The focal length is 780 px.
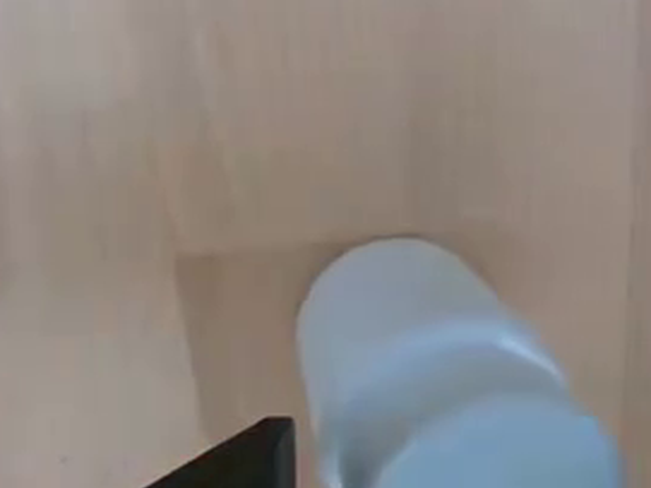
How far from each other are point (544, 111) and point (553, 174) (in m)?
0.013

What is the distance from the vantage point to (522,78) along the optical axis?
0.151m

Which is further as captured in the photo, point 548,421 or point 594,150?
point 594,150

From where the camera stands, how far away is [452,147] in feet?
0.500

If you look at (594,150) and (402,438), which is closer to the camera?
(402,438)

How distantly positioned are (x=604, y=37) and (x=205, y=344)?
9.8 centimetres

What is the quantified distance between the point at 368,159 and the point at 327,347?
0.044m

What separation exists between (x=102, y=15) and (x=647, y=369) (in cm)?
13.2

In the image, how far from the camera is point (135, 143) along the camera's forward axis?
14.5 cm

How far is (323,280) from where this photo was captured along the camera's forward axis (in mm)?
151

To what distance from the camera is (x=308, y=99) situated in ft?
0.483

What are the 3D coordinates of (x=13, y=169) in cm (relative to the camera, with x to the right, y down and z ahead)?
(-5.4, -1.3, 14.4)

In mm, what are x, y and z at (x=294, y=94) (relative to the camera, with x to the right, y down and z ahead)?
(-5, -27, 147)

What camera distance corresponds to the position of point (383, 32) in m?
0.146

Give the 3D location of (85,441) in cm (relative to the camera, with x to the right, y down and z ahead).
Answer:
(-4.7, 3.9, 15.5)

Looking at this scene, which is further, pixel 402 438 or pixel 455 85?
pixel 455 85

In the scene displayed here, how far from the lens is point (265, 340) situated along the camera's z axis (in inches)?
6.13

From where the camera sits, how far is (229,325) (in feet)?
0.506

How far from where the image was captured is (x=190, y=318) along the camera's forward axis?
153mm

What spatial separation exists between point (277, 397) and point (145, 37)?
72 mm

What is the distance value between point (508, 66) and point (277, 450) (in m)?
0.091
